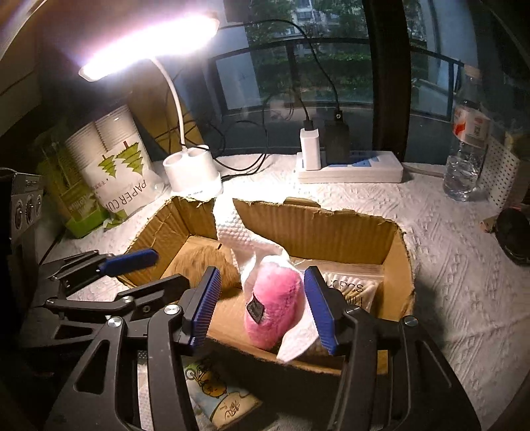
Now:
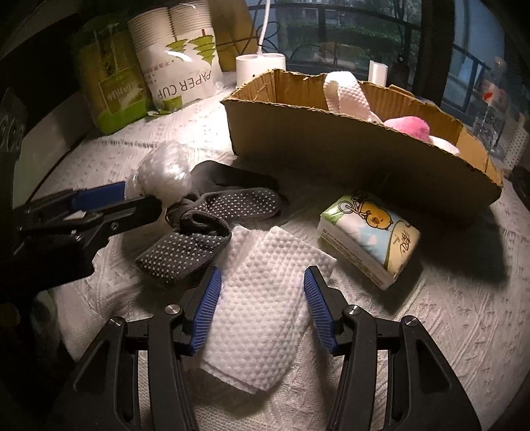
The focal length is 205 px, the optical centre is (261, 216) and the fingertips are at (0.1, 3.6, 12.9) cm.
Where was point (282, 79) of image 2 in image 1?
[183, 206]
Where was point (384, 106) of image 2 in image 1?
[283, 225]
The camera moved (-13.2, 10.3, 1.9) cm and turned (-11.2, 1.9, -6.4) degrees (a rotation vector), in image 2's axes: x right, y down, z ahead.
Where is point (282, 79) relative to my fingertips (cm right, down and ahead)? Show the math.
Match in image 1: (183, 206)
Lens distortion: too large to triangulate
Depth by eye ~ 21.9 cm
Right of the camera ~ 2.6 cm
Down from the camera ~ -17.6 cm
Offset = (right, down, depth) - fingertips = (2.6, -17.6, 21.9) - (0.1, 3.6, 12.9) = (2.5, -21.2, 9.0) cm
Between the fingers? no
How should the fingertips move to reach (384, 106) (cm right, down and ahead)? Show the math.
Match in image 1: (283, 225)
Lens distortion: too large to triangulate
Depth by eye ~ 18.6 cm
Right of the camera ~ 14.7 cm
Down from the camera ~ -13.2 cm
Offset = (right, down, depth) - fingertips = (14.7, -13.2, 18.6) - (0.1, 3.6, 12.9) = (14.6, -16.8, 5.7) cm
Between the fingers? no
